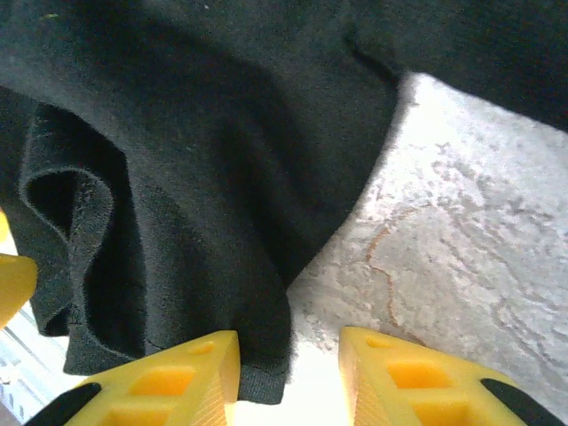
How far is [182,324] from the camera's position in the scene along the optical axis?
9.8cm

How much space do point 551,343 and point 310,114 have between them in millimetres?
68

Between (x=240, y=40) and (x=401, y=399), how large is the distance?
77mm

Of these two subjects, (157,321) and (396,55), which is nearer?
(396,55)

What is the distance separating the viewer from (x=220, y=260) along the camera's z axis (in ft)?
0.293

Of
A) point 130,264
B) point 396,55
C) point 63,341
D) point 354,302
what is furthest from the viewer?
point 63,341

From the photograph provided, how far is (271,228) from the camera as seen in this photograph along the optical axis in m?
0.087

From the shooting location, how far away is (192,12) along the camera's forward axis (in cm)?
7.8

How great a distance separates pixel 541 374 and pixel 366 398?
3.8 cm

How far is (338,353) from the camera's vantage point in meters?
0.095

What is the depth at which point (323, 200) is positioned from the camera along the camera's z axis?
0.265ft

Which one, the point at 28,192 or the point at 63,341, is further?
the point at 63,341

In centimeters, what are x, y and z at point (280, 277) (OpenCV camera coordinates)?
(-0.1, 1.7, 9.3)

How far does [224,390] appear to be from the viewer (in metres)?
0.077

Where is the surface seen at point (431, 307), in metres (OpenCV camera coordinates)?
(0.034, 0.022, 0.079)

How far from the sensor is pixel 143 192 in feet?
0.288

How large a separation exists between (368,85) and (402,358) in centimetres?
5.6

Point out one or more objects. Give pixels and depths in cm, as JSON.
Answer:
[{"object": "shirt", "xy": [195, 133], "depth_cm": 7.9}]
